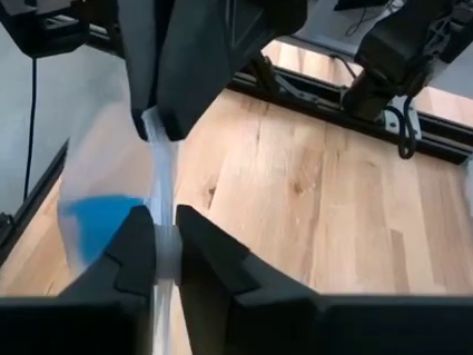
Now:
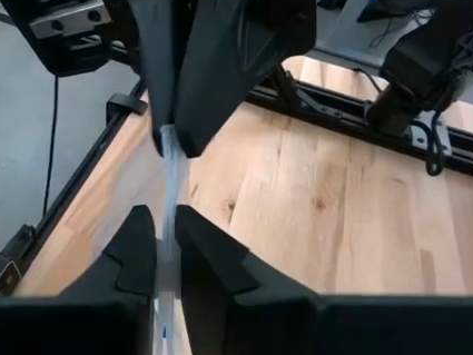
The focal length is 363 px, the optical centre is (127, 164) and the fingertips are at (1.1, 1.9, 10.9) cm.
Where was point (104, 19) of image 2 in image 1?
out of view
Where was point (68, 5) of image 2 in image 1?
out of view
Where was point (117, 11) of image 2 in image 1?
out of view
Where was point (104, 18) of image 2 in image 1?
out of view
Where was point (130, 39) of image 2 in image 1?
[109, 15]
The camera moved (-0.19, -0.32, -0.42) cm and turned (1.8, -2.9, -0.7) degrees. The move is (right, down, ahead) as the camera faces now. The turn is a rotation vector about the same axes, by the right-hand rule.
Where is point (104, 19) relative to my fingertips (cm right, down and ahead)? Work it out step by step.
Match in image 1: out of view, so can't triangulate
Depth: about 16.0 cm
Right of the camera = (x - centre x) * depth / focal length = (104 - 127) * 16.0 / 363 = -1.0 cm
Down from the camera = (y - centre y) * depth / focal length = (19 - 164) * 16.0 / 363 = -6.4 cm
Offset = (right, down, depth) - fingertips = (-1.0, -6.4, 16.0) - (1.1, 1.9, 10.9) = (-2.1, -8.3, 5.1) cm
Between the fingers? no
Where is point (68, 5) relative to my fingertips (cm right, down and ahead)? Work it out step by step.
Match in image 1: out of view, so can't triangulate
Depth: about 16.6 cm
Right of the camera = (x - centre x) * depth / focal length = (68 - 127) * 16.6 / 363 = -2.7 cm
Down from the camera = (y - centre y) * depth / focal length = (5 - 164) * 16.6 / 363 = -7.3 cm
Offset = (right, down, depth) - fingertips = (-2.7, -7.3, 16.6) - (1.1, 1.9, 10.9) = (-3.8, -9.2, 5.7) cm
Between the fingers? no
